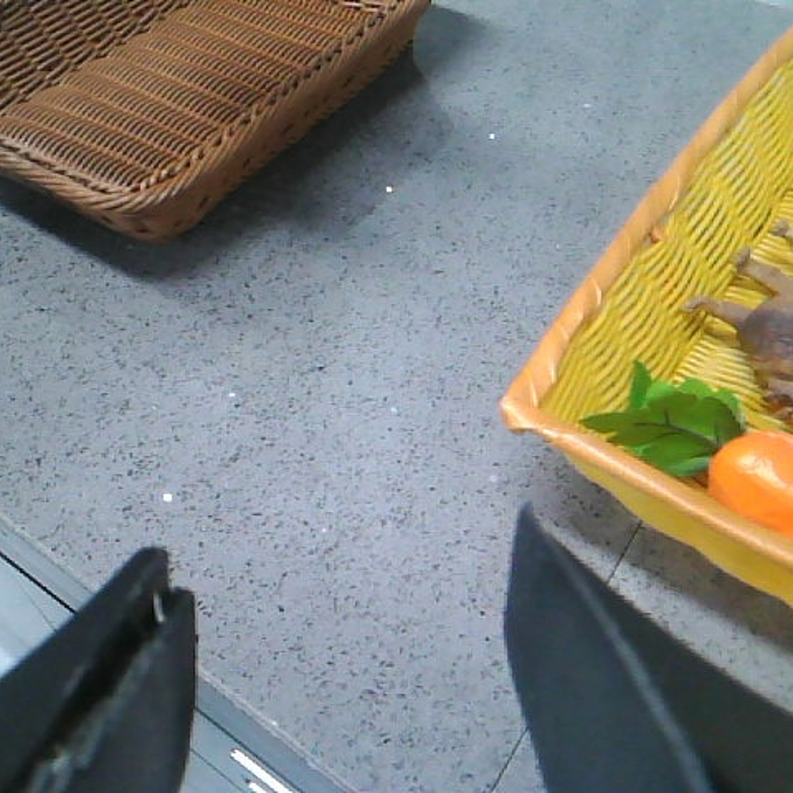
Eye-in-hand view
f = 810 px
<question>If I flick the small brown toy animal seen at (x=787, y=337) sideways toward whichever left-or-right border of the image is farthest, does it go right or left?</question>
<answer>left</answer>
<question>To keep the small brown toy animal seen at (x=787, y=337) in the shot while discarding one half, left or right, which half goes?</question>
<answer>left</answer>
